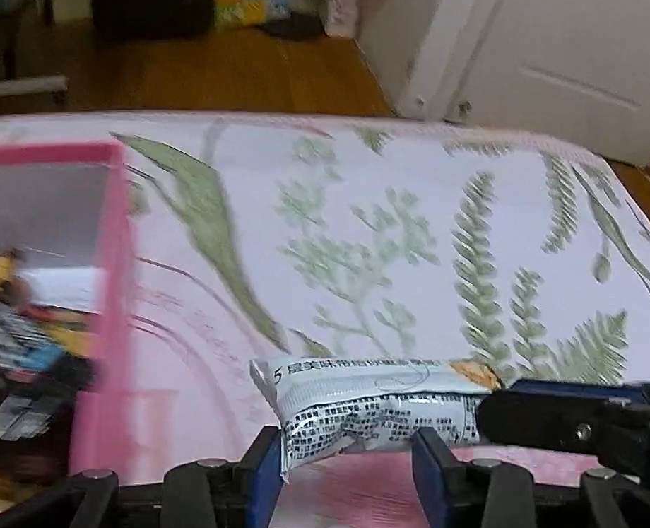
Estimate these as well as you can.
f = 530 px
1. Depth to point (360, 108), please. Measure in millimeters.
I'd say 1421 mm.
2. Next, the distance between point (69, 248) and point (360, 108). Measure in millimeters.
Just about 1203 mm.
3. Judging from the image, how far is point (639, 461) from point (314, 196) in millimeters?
Looks like 354 mm.
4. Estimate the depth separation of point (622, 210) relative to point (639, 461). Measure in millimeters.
Something like 439 mm.
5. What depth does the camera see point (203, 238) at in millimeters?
Its depth is about 382 mm.
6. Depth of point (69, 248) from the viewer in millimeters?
Looks like 326 mm.
